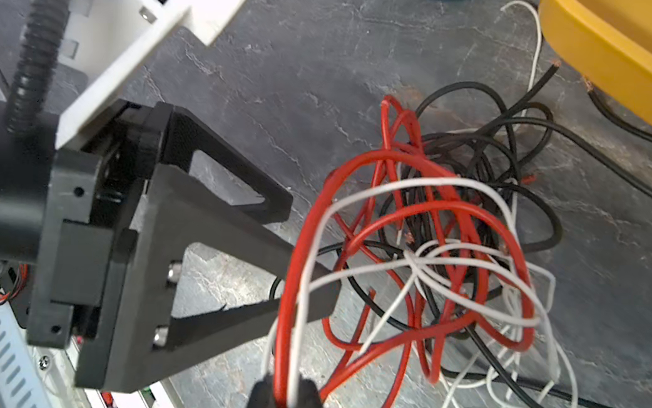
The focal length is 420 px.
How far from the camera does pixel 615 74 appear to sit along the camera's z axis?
8.46 inches

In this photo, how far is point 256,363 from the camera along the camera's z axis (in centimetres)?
28.1

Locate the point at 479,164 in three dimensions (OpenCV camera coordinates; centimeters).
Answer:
(8.9, -2.3, 25.8)

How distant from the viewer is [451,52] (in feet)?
0.90

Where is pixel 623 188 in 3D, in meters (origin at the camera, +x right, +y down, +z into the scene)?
(0.155, -0.009, 0.242)

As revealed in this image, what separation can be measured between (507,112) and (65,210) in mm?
237

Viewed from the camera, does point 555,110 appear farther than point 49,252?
Yes

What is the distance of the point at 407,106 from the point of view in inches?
10.89

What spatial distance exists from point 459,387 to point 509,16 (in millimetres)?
207

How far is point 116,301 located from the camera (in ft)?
0.39

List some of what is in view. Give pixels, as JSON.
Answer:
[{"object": "cables", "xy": [439, 257]}]

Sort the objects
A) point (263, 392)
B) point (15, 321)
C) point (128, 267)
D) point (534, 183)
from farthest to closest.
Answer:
point (15, 321)
point (534, 183)
point (128, 267)
point (263, 392)

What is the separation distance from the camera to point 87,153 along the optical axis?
0.12m

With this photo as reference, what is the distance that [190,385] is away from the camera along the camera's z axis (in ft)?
0.95

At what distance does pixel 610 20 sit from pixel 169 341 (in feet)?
0.90

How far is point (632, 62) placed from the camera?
0.19 metres

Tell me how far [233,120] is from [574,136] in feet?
0.71

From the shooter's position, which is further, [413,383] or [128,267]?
[413,383]
